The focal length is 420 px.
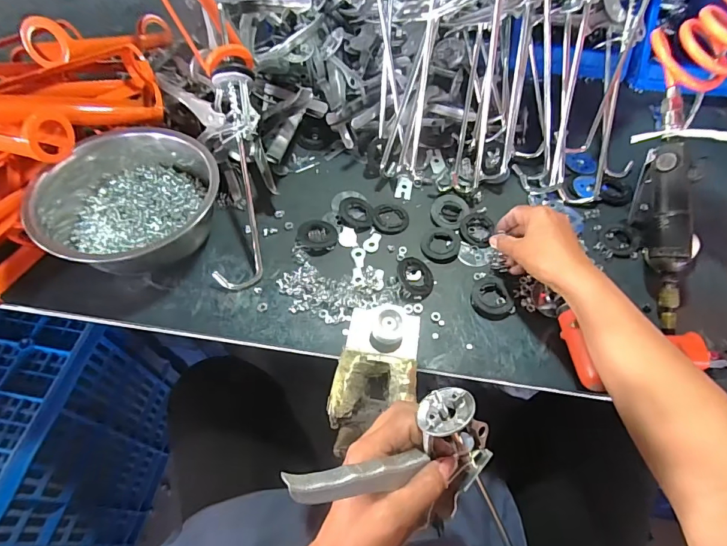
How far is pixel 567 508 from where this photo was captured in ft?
1.493

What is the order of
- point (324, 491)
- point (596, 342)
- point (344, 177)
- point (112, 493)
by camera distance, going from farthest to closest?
point (112, 493) > point (344, 177) > point (596, 342) > point (324, 491)

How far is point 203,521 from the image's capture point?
1.523ft

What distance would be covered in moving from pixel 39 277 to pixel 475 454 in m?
0.498

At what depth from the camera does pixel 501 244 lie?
0.474 metres

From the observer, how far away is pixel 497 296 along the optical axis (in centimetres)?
48.0

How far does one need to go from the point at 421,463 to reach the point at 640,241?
41.8 cm

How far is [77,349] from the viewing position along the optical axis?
0.636 metres

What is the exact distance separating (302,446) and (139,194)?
0.367 m

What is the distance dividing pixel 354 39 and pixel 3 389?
26.71 inches

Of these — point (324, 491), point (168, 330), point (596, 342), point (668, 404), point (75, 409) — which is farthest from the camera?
point (75, 409)

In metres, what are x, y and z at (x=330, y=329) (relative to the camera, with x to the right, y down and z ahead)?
(-0.035, 0.061, 0.456)

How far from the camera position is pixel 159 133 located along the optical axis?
1.577 ft

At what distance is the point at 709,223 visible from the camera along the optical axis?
532mm

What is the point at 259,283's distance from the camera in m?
0.487

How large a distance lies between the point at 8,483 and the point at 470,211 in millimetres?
674

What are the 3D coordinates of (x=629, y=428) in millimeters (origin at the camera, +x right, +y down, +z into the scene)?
(233, 136, 356)

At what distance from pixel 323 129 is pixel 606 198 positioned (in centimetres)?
41.3

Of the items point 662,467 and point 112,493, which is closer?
point 662,467

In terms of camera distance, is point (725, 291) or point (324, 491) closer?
point (324, 491)

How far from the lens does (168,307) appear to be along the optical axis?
1.541ft

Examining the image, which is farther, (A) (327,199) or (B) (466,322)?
(A) (327,199)

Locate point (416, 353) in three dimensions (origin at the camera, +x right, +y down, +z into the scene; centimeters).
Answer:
(5.6, 8.5, 43.8)
